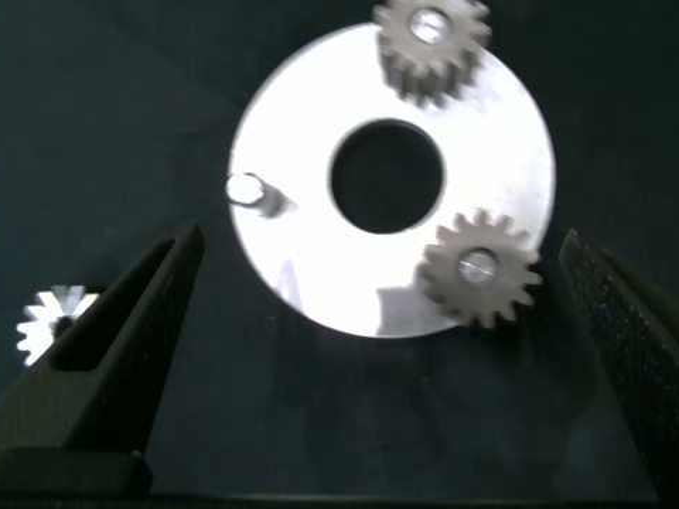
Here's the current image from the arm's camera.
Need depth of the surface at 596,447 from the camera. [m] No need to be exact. It's roughly 0.19m from the lens.
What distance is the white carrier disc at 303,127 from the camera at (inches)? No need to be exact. I'd estimate 8in.
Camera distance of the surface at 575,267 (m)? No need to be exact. Around 0.12m.
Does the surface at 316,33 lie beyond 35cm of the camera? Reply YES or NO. NO
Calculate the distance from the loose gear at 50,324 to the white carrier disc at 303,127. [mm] Estimated: 138mm.
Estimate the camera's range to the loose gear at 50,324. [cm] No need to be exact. I'd say 20cm.
